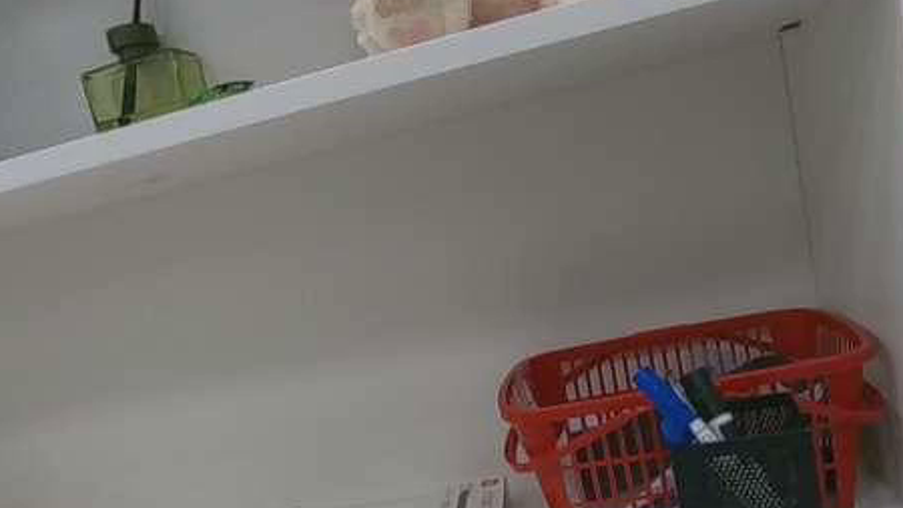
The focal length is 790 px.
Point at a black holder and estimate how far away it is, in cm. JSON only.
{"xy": [747, 488], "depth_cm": 40.8}
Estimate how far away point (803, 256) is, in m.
0.62
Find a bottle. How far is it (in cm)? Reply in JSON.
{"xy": [153, 81], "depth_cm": 64.2}
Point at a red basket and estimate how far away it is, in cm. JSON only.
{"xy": [586, 428], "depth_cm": 50.6}
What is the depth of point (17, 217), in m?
0.62
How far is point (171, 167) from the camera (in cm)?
54.4
